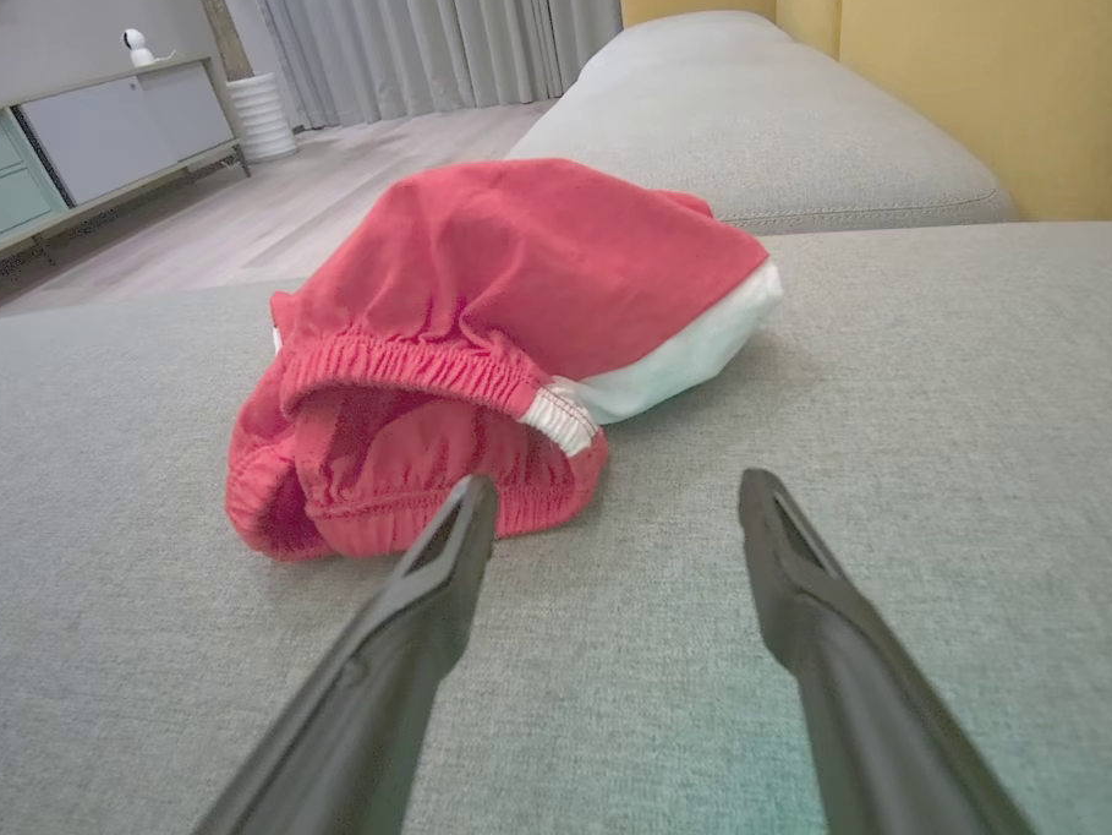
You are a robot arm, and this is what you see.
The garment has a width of 0.102 m.
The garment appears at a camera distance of 0.178 m.
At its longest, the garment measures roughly 0.161 m.
